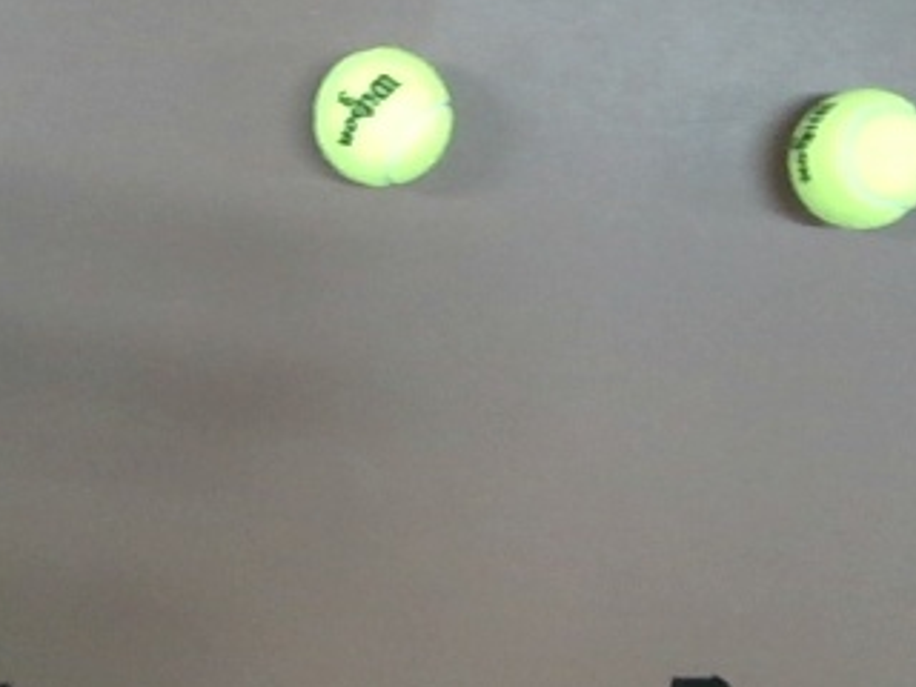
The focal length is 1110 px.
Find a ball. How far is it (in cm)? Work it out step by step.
Location: (860, 150)
Edge pixels: (861, 90), (861, 227)
Apparent size = 227 - 90 = 137 px
Actual size ≈ 6.7 cm
Distance = focal length · actual size / apparent size = 1110 · 6.7 / 137 = 54.3 cm
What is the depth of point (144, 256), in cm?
60.4
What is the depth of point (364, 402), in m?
0.612
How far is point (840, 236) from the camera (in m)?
0.588
